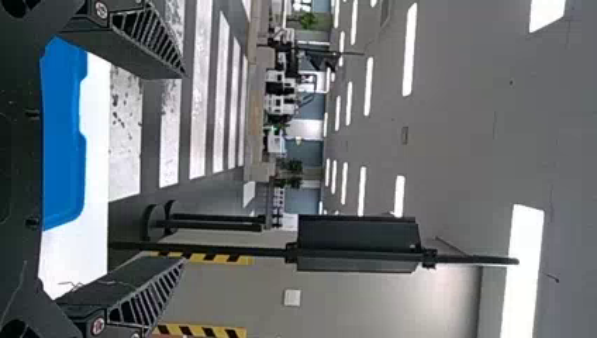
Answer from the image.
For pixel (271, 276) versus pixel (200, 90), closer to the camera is pixel (271, 276).
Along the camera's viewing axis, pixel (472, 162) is two hundred sixty-nine centimetres out.
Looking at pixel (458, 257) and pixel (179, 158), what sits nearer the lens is pixel (458, 257).
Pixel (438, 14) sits three hundred fifty-four centimetres from the camera.
